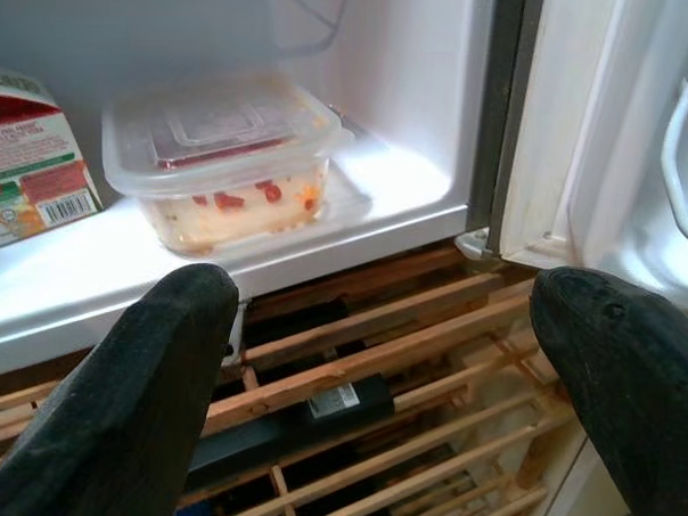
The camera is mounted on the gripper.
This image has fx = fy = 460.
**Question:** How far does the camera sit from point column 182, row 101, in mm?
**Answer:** About 346 millimetres.

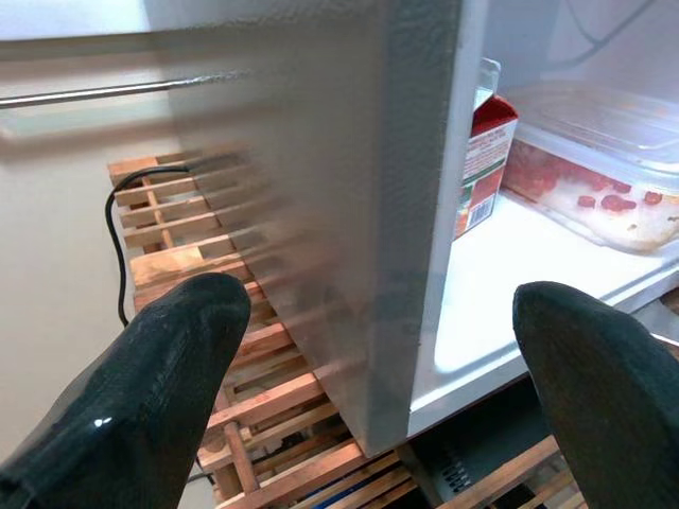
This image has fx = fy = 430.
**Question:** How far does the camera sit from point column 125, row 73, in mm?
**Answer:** About 438 millimetres.

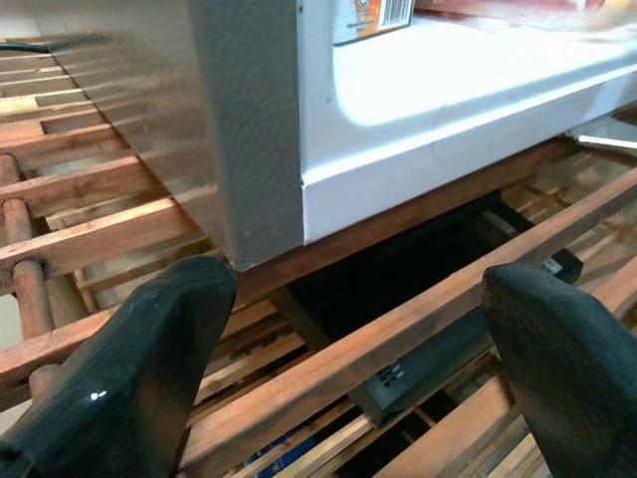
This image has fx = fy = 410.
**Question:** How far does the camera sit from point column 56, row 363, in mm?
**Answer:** About 102 millimetres.

